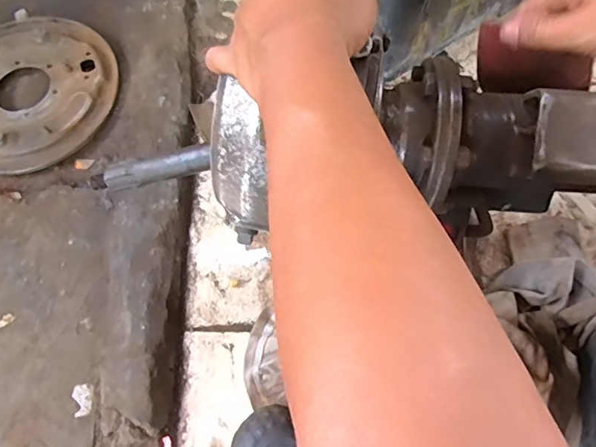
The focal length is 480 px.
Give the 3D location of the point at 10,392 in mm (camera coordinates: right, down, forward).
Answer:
(-351, 207, 561)

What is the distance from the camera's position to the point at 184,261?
65.5cm

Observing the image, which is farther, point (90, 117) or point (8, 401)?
point (90, 117)

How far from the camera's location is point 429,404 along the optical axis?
0.122 metres

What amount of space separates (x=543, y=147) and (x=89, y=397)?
0.546 meters

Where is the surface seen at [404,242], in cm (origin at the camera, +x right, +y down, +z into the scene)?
(3.3, 0.6, 15.3)

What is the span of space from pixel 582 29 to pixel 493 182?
0.125m

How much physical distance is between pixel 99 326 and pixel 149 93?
36.5 cm

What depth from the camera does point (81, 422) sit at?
0.558 m

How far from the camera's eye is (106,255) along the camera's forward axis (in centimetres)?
64.1

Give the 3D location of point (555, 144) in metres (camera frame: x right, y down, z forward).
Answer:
(0.178, -0.054, 0.345)

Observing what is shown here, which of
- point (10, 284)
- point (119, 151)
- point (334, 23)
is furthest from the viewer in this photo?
point (119, 151)

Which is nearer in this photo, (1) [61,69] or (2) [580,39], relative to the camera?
(2) [580,39]

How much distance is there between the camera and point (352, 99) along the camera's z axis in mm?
203

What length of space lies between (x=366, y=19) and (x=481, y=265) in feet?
1.617

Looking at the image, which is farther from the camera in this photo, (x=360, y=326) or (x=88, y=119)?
(x=88, y=119)

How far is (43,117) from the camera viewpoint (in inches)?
27.46

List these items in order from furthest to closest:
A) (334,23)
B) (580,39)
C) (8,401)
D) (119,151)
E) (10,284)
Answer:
(119,151), (10,284), (8,401), (580,39), (334,23)

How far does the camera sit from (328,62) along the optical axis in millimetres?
211

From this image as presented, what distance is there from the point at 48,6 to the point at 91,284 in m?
0.514

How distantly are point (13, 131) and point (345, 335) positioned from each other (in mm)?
722

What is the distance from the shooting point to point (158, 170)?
444mm

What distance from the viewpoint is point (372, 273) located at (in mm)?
142
